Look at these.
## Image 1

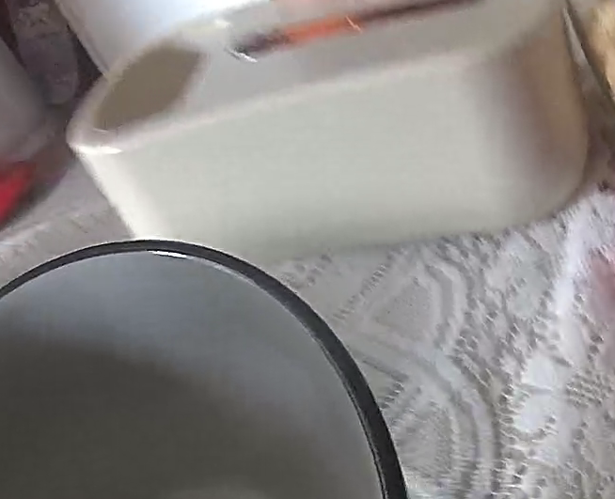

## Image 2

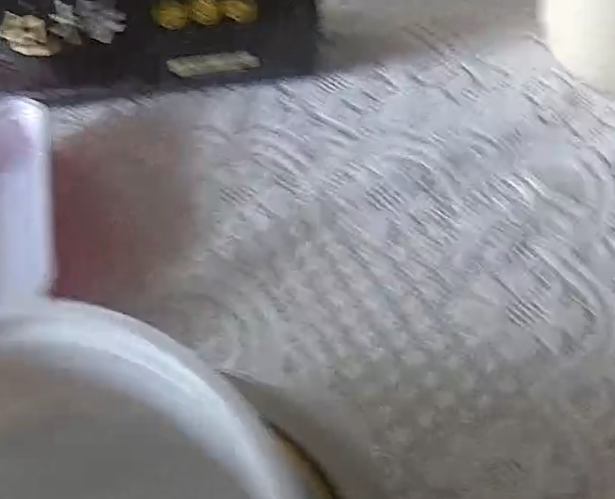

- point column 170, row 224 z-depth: 35 centimeters.
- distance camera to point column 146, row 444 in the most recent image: 14 centimeters.
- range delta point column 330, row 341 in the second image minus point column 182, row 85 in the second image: -11 centimeters.
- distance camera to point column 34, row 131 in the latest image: 36 centimeters.
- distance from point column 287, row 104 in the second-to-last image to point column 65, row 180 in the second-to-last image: 132 centimeters.
